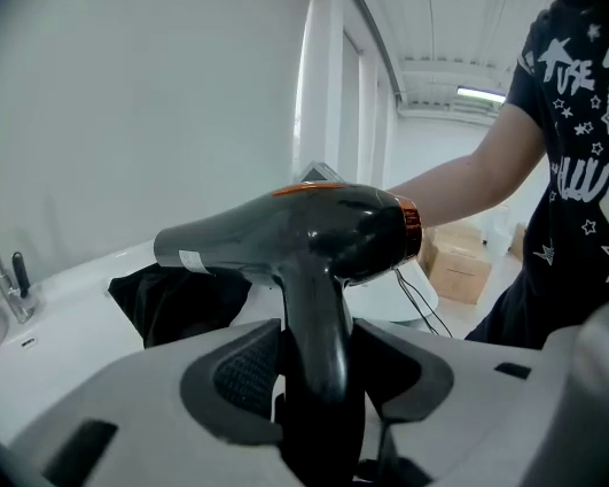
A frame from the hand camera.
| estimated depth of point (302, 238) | 4 in |
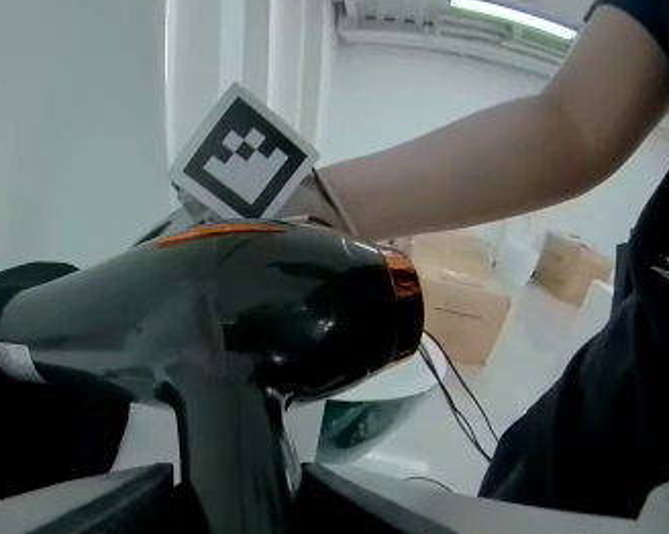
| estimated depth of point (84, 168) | 23 in |
